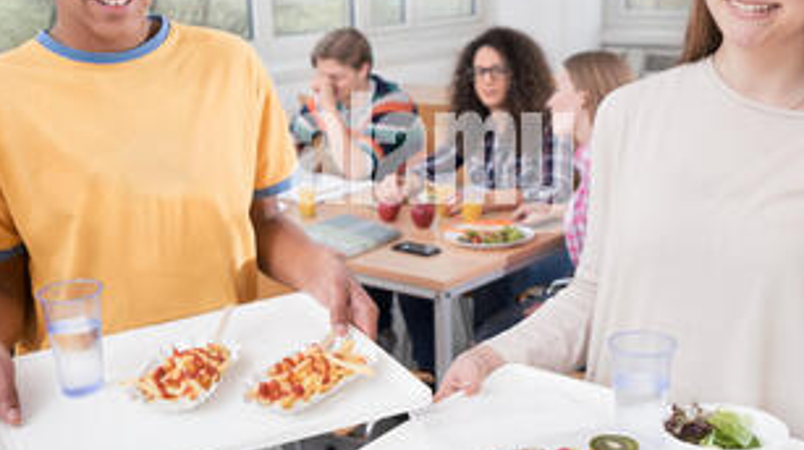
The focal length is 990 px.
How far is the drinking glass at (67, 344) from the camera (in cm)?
119.0
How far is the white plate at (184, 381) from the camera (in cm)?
118.6
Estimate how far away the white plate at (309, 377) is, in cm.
122.2
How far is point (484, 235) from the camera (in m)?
2.78
